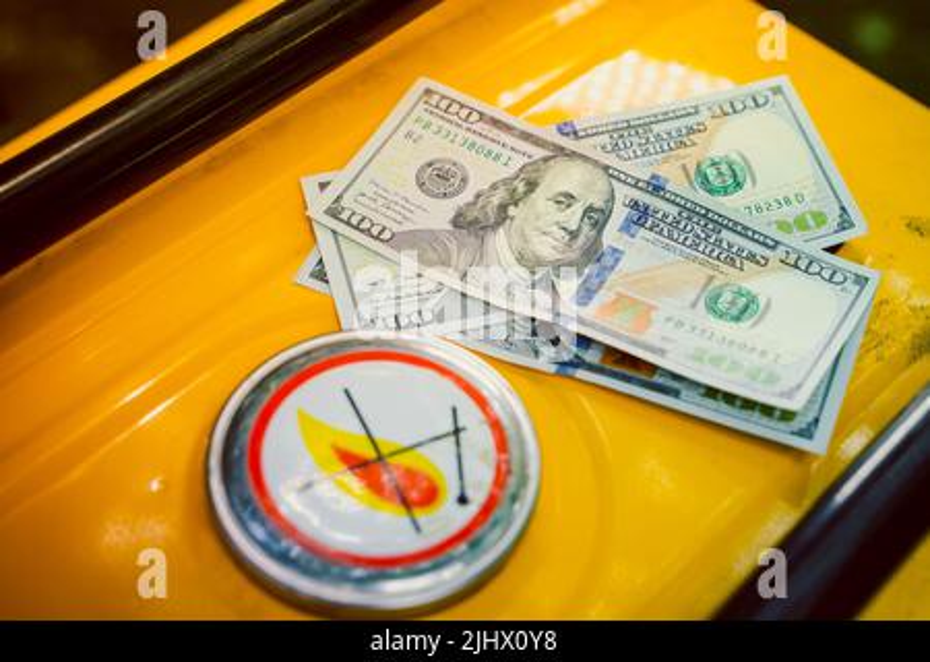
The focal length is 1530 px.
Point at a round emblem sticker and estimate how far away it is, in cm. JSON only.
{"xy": [375, 470], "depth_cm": 41.4}
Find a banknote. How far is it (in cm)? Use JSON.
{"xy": [596, 249], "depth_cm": 47.7}
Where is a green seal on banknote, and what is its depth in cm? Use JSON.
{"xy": [732, 303], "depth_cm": 46.8}
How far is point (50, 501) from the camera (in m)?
0.420
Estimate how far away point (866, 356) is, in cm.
46.0
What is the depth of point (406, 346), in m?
0.441
